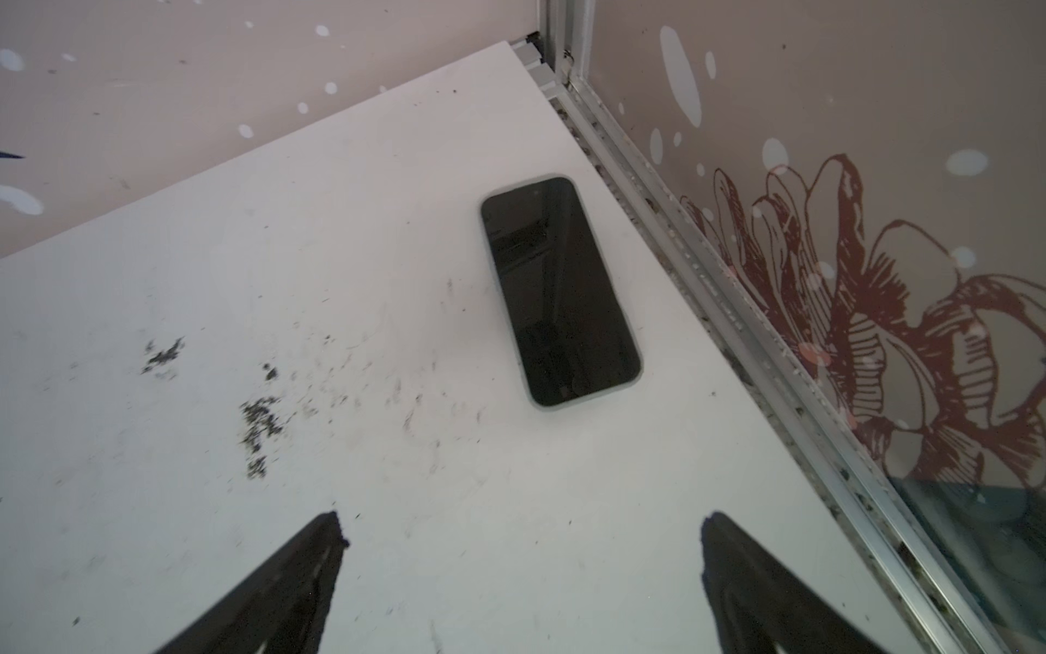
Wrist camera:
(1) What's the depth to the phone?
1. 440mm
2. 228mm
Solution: 2
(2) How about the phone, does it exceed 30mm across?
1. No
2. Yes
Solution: 2
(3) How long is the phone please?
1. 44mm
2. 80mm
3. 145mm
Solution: 3
